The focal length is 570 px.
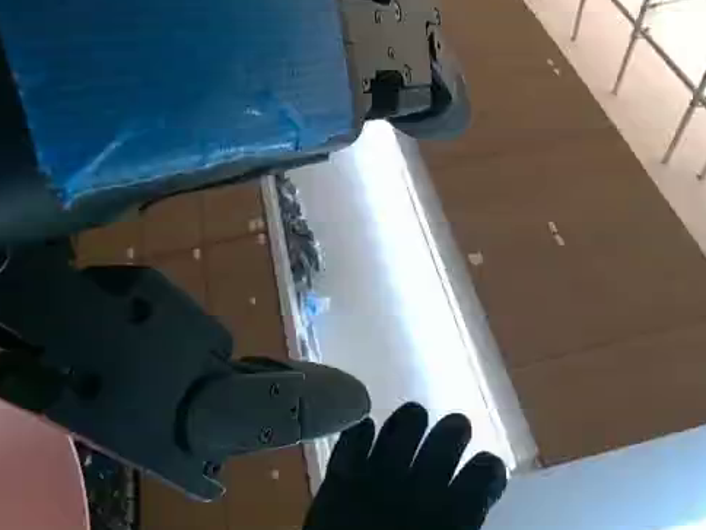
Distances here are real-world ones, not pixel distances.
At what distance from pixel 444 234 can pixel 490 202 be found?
7.87 inches

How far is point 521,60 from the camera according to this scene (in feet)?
7.648

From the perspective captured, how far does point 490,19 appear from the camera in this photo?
2.529m

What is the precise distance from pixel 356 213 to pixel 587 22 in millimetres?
1887

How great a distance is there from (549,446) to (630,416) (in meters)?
0.224

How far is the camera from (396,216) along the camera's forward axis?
2.274 metres

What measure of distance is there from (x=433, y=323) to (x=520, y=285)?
361mm

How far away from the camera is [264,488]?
1.471m

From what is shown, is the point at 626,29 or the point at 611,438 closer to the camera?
the point at 611,438

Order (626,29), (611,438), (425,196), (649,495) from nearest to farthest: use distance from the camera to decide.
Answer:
(649,495) → (611,438) → (425,196) → (626,29)

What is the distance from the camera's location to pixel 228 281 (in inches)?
75.67

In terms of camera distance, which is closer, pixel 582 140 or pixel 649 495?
pixel 649 495

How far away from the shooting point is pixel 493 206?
1911 mm

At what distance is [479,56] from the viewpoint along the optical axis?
239.0 cm

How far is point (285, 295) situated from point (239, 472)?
22.66 inches

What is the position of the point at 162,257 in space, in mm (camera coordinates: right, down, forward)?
(-661, -25, 2008)

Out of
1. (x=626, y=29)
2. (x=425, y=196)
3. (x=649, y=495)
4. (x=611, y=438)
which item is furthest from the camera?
(x=626, y=29)

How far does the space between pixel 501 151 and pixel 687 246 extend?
27.35 inches

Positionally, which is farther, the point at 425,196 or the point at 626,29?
the point at 626,29

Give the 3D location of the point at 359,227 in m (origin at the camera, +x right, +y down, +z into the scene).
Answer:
(0.027, -0.149, 2.265)

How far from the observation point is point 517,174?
1.975 m

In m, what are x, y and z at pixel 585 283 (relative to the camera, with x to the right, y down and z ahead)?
(0.694, 0.057, 1.682)

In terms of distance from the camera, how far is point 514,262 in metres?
1.772
